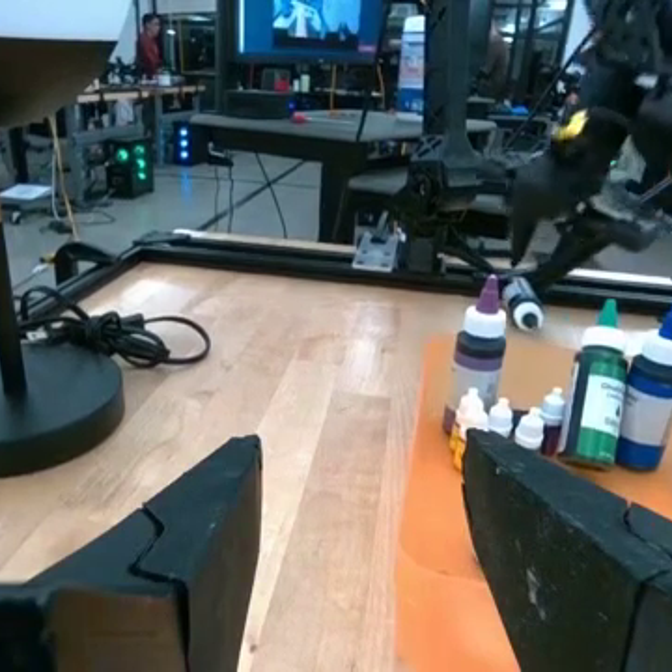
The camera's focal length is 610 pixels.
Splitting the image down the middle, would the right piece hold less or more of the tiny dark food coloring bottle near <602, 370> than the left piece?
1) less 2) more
2
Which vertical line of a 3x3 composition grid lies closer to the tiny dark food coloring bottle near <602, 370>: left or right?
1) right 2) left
1
